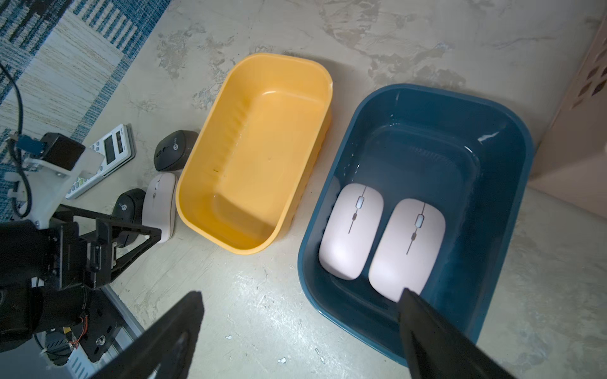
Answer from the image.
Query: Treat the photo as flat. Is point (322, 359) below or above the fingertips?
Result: In the photo, point (322, 359) is below the fingertips.
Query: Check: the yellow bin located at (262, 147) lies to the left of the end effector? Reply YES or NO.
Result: YES
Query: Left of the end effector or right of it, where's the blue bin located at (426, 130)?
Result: The blue bin located at (426, 130)? right.
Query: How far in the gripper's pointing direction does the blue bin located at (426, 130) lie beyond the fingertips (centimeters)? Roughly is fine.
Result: About 22 cm along the axis.
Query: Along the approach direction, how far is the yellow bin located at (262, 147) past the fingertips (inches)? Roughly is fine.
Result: About 11 in, forward only.
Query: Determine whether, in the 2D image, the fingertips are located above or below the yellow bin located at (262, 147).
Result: The fingertips appear below the yellow bin located at (262, 147) in the 2D image.
